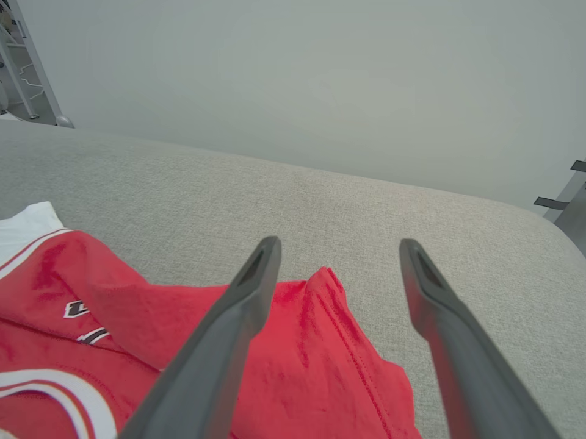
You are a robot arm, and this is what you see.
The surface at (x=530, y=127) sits 46 centimeters from the camera.
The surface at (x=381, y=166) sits 59 centimeters from the camera.
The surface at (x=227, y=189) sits 36 centimeters from the camera.
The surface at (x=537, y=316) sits 25 centimeters from the camera.
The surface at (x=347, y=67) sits 49 centimeters from the camera.
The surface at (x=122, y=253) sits 28 centimeters from the camera.
